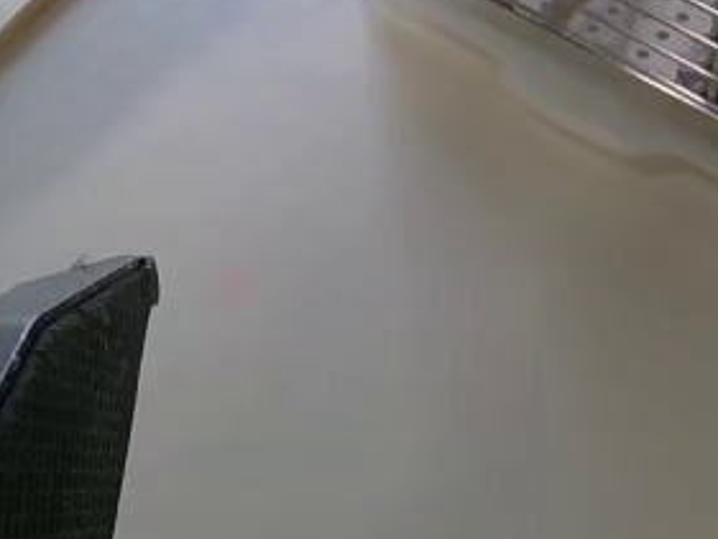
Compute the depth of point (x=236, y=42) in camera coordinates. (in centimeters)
33.5
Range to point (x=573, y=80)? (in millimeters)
302
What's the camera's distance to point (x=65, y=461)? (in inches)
3.0
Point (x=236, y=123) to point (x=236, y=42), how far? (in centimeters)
3.8
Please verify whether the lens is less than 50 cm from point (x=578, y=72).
Yes.
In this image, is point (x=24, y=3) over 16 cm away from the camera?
Yes.
